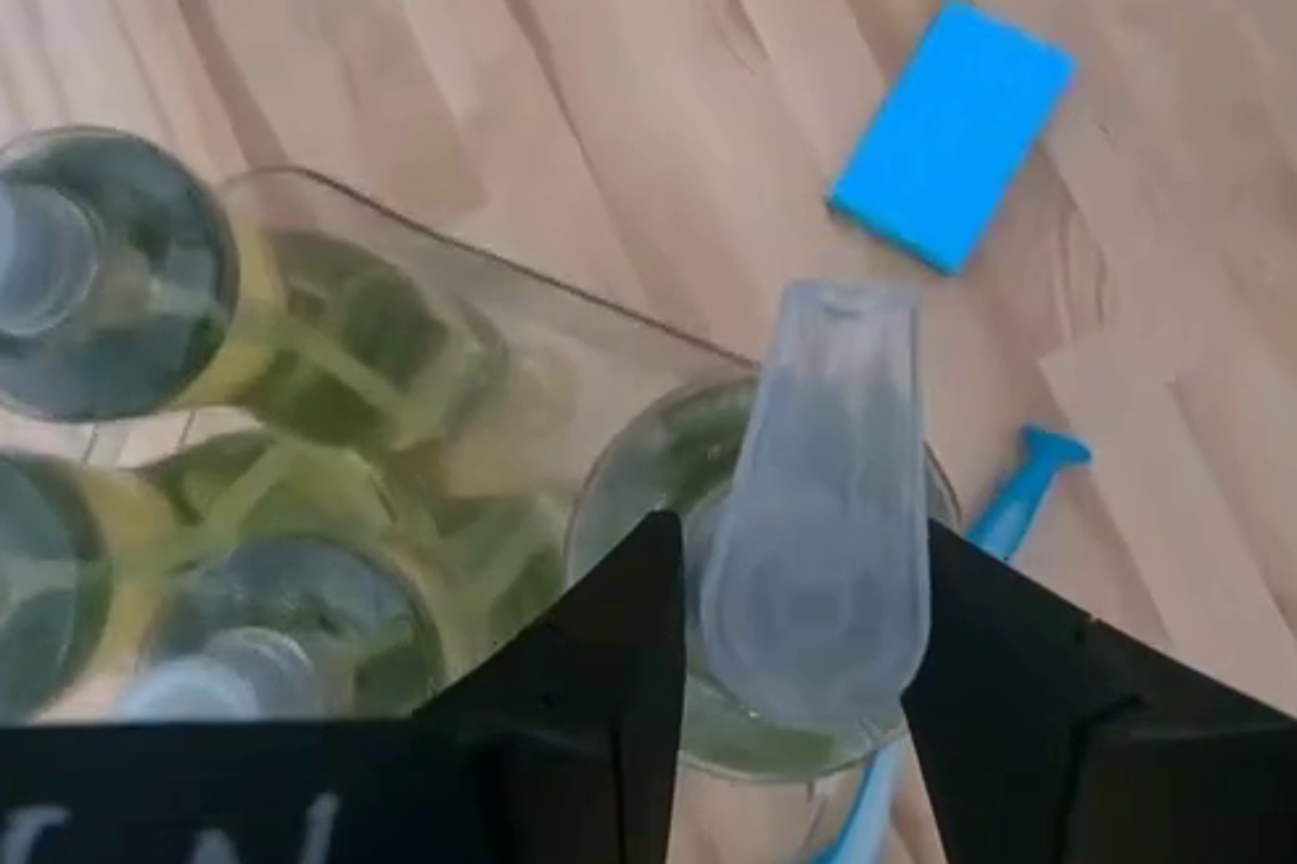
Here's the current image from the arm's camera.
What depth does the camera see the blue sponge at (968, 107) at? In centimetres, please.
35.7 centimetres.
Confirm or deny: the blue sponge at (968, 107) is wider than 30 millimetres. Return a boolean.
True
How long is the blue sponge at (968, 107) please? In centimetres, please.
10.3 centimetres.
